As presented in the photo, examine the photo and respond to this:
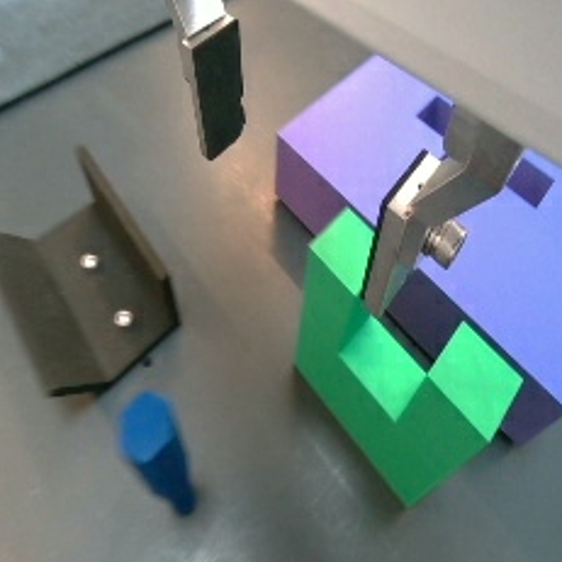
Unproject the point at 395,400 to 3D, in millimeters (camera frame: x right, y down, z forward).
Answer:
(62, 48, 205)

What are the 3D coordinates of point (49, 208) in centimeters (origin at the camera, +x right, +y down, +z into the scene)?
(-19.8, -4.7, 31.9)

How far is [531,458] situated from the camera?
251 mm

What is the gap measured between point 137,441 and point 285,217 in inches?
8.44

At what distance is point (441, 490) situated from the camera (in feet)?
0.79

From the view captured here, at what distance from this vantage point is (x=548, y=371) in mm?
218

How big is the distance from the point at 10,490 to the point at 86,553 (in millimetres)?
58

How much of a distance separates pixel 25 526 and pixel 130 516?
6.0cm

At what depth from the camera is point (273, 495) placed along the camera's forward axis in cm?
23.2

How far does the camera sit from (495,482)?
0.798 ft

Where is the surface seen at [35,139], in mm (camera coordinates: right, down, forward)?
(-234, -101, 354)

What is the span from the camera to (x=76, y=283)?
28.1 cm

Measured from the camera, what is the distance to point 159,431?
0.476 feet

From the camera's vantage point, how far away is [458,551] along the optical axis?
0.23 meters

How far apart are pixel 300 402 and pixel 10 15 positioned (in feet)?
1.31

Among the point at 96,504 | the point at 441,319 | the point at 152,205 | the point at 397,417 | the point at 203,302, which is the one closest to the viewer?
the point at 397,417

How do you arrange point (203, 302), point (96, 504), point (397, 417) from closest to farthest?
point (397, 417) < point (96, 504) < point (203, 302)

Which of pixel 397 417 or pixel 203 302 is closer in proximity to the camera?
pixel 397 417

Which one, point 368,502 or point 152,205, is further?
point 152,205

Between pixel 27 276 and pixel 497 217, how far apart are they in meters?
0.33

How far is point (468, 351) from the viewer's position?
0.552 feet

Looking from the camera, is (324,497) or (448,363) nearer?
(448,363)

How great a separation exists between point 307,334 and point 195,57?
0.14 metres
